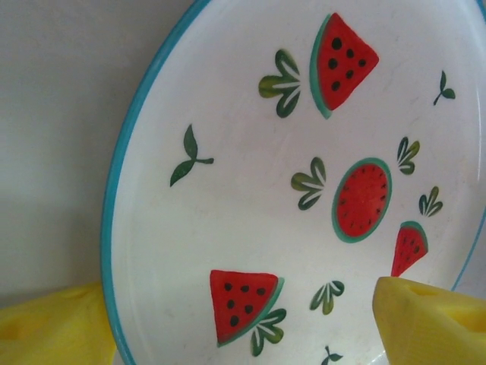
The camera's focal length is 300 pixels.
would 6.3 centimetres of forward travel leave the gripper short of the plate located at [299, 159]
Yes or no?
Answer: no
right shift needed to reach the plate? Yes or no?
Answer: yes
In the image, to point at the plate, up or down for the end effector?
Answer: up
